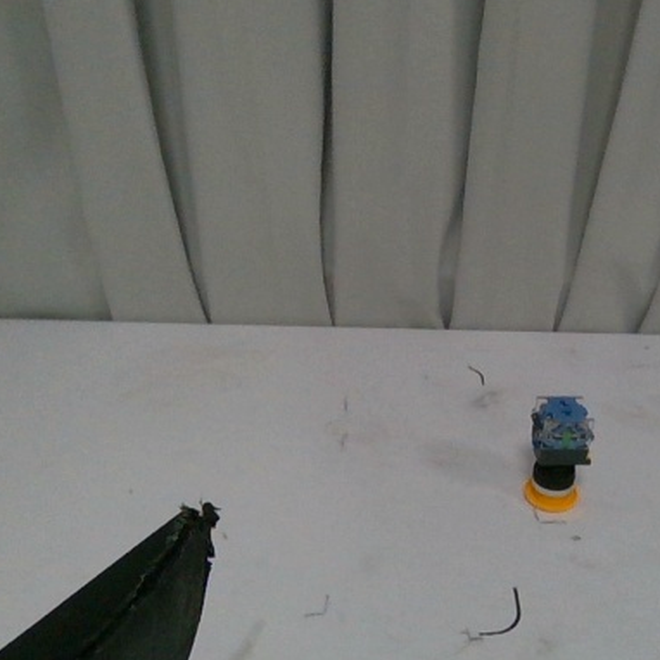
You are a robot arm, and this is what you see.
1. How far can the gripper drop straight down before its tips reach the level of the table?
26.0 cm
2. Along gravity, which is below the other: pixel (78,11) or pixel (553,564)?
pixel (553,564)
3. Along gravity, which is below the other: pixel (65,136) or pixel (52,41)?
pixel (65,136)
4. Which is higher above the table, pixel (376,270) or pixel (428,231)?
pixel (428,231)
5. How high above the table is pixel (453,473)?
0.0 cm
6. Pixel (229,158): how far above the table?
17.6 cm
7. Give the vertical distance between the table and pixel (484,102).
22.9 cm
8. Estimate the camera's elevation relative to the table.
33.1 cm
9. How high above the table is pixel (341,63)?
25.5 cm
